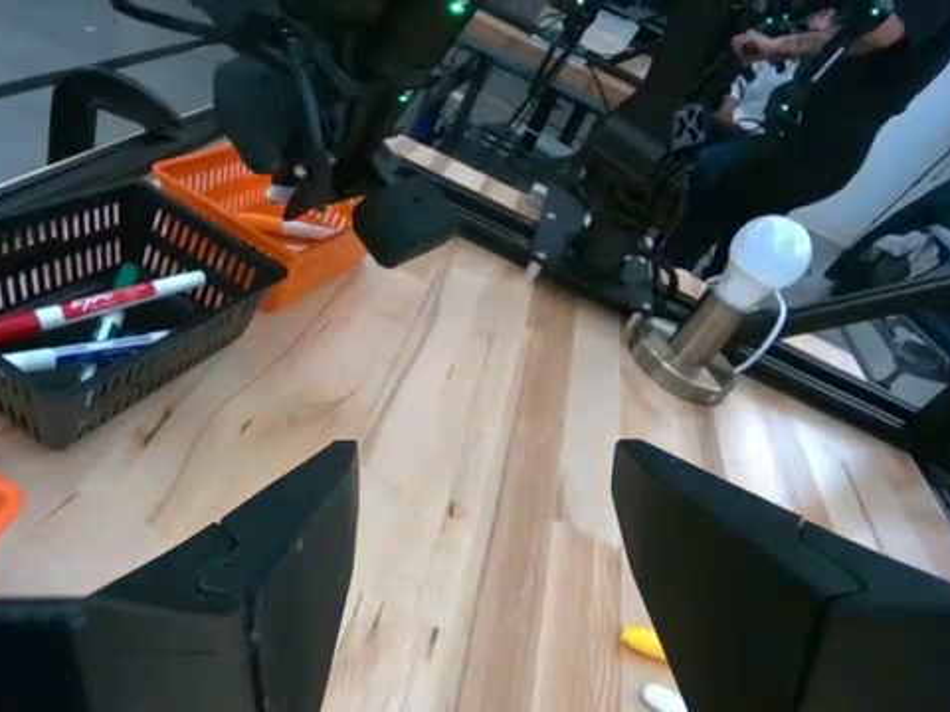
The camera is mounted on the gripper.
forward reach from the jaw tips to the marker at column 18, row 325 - 0.203 metres.
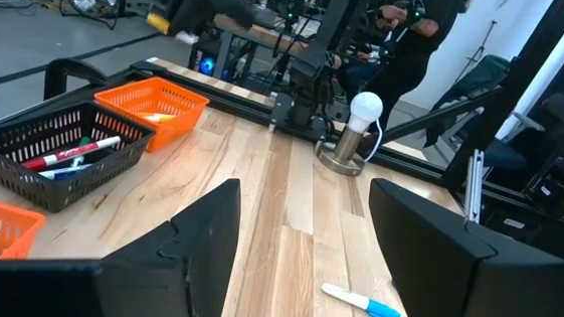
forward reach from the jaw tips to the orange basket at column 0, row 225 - 0.121 metres.
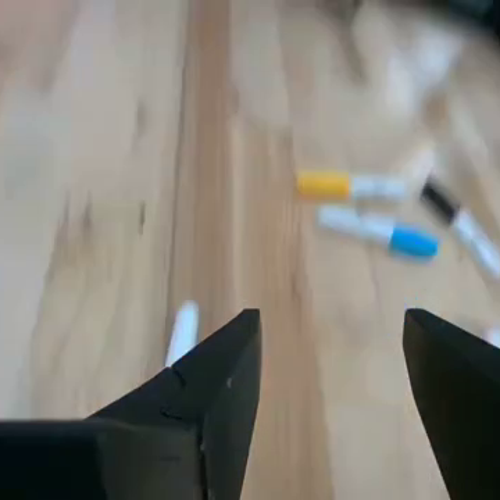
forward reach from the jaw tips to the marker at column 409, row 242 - 0.182 metres.
